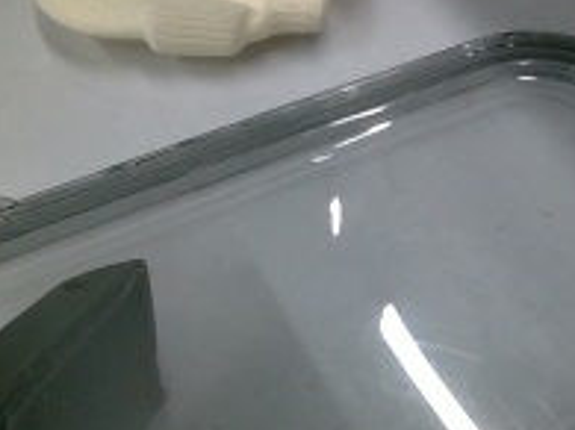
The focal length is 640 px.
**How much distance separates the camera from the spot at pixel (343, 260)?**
Approximately 11.6 cm.

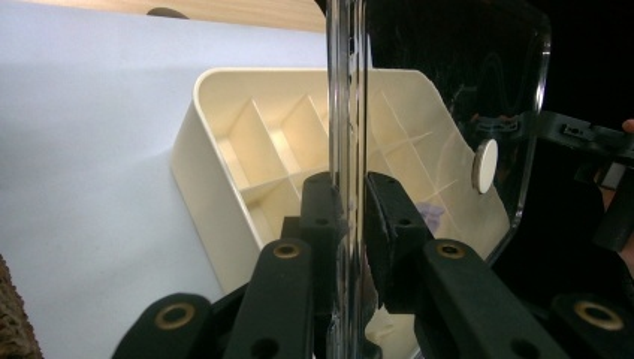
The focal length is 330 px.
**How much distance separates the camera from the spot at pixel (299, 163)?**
Approximately 29.4 cm.

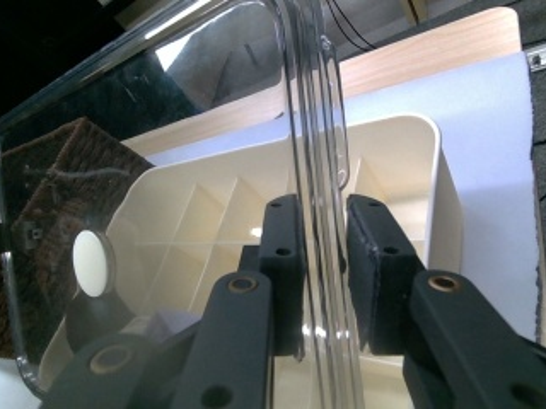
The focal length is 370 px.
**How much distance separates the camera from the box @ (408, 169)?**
Approximately 24.1 cm.

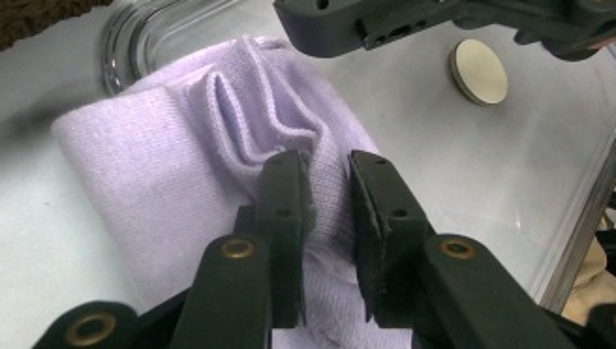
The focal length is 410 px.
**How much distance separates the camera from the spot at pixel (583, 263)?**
Approximately 21.7 cm.

